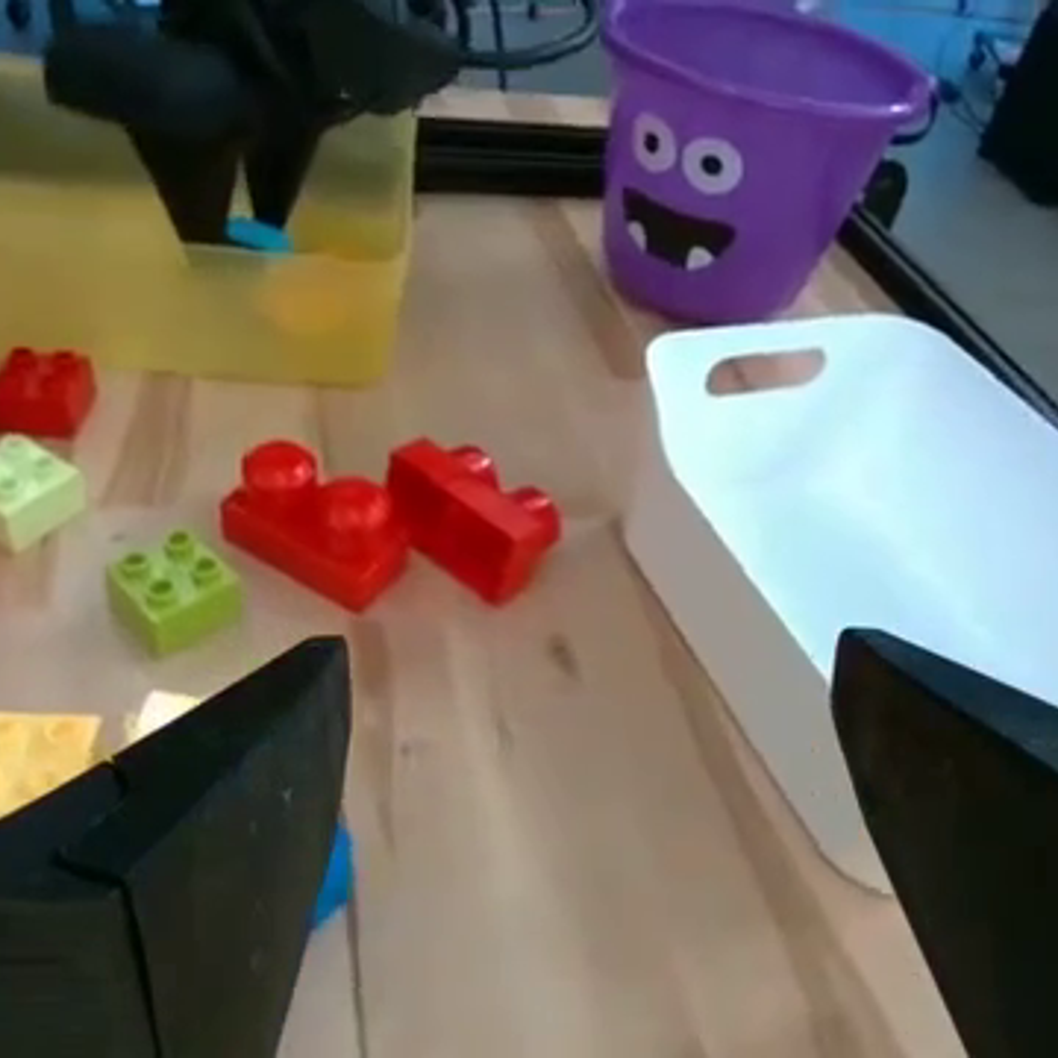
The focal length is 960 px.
If the image were rotated 180 degrees, which side would the yellow tray at [10, 180] be on, right or left?
Answer: Right.
If each half of the frame held a separate inventory, which half's inventory, left or right, would be missing the yellow tray at [10, 180]?
Answer: Right.
